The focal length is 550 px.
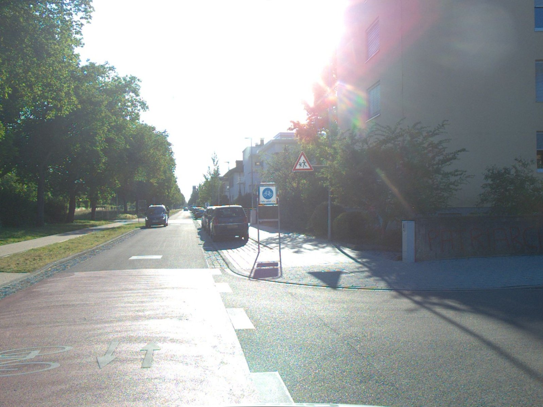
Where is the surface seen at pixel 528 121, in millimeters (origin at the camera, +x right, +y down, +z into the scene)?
(10400, -3172, 22247)

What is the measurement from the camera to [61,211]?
4528cm

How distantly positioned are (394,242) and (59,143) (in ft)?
80.9

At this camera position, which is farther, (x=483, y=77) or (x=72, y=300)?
(x=483, y=77)

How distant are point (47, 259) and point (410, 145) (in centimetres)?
1391

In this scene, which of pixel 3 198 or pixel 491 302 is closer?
pixel 491 302

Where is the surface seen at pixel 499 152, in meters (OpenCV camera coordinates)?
(9.20, -1.98, 22.18)

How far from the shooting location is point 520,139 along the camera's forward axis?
2222cm

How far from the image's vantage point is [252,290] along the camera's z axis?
1037 cm

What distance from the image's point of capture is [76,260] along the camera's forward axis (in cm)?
1777

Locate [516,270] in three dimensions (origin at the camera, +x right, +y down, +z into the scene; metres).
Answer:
(5.21, 1.36, 11.70)

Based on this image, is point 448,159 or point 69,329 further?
point 448,159

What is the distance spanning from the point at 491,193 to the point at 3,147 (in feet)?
73.7

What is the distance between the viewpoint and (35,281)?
41.1ft

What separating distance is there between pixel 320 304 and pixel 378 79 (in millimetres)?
18203

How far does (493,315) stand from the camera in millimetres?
7596

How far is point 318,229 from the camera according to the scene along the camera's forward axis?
25.0 metres

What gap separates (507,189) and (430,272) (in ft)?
31.3

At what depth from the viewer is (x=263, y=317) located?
24.8 feet

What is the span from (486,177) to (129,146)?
1562 inches

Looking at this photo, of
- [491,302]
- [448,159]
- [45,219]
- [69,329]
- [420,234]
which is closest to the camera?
[69,329]

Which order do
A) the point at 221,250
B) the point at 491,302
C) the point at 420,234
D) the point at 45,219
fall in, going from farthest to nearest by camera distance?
the point at 45,219
the point at 221,250
the point at 420,234
the point at 491,302

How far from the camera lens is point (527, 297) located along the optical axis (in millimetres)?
9046
